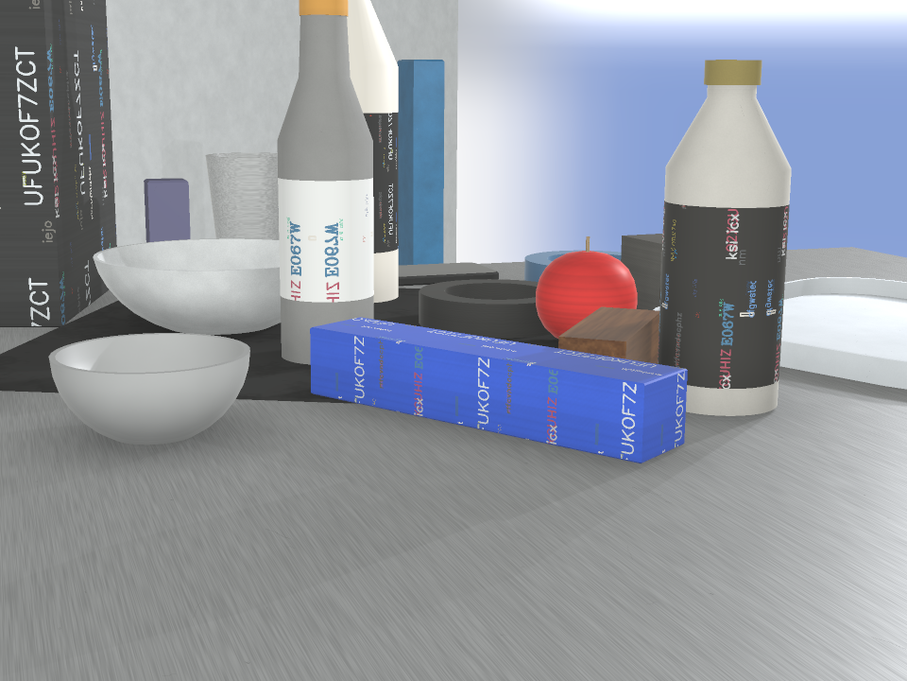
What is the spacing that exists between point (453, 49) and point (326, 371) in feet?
17.568

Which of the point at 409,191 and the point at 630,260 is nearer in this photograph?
the point at 630,260

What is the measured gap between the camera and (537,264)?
1.083m

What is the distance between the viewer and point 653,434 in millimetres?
606

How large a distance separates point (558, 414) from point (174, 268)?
0.458m

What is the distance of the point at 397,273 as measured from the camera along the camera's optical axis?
104.8 cm

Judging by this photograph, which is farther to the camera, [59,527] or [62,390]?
[62,390]

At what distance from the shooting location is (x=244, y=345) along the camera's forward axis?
0.662m

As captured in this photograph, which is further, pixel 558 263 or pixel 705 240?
pixel 558 263

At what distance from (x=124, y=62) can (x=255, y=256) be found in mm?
3260

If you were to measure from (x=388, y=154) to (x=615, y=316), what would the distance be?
1.130ft

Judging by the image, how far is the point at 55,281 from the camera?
0.920m

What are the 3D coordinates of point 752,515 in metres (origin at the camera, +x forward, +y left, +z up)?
(0.538, -0.126, -0.073)

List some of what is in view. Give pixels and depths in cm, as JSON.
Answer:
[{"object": "bottle", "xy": [324, 187], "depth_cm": 78.1}]

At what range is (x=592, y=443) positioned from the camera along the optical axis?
61.5 cm

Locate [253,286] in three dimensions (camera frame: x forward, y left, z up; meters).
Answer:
(0.851, 0.133, 0.036)

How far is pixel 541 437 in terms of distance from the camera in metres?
0.633

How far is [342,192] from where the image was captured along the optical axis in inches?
30.87
